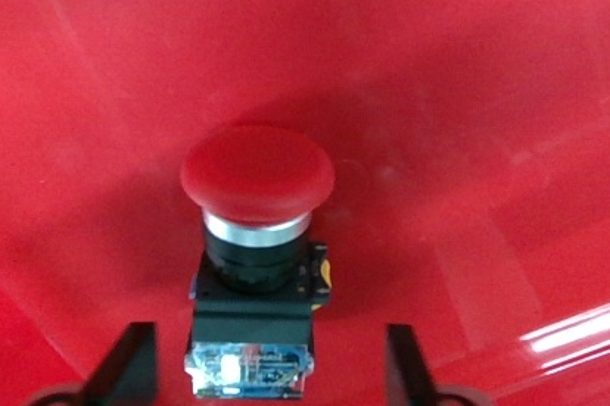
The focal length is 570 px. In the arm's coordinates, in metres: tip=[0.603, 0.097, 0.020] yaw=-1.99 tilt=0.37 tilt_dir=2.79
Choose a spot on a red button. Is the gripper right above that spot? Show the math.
Red button: pixel (261, 175)
Going straight down, the gripper lands at: (270, 349)
Offset right in the picture: about 0.001 m
Offset up in the picture: about 0.057 m
Picture right, in the arm's axes = (cos(yaw), sin(yaw)) = (cos(-1.99), sin(-1.99)) = (-0.407, -0.913)
Picture up, in the arm's axes = (-sin(yaw), cos(yaw)) = (0.913, -0.407)
Move = offset right * picture right + offset up * picture up = 0.001 * (-0.407, -0.913) + 0.057 * (0.913, -0.407) = (0.052, -0.024) m
New position = tip + move = (0.603, 0.097) + (0.052, -0.024) = (0.655, 0.073) m
Distance to move = sqrt(0.052^2 + (-0.024)^2) = 0.057 m
Lined up (within 0.02 m)? 0.057 >= 0.02, so no
